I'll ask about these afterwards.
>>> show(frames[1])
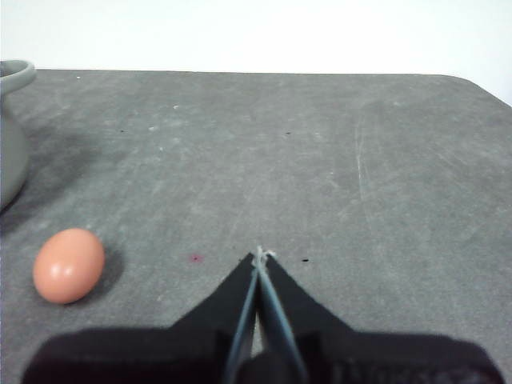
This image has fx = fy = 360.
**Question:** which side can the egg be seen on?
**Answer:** left

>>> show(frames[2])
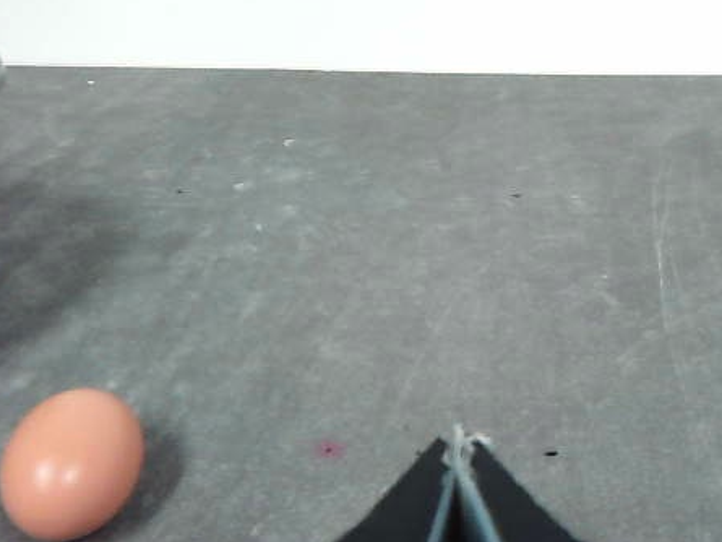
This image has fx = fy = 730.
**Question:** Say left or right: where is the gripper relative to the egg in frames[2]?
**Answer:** right

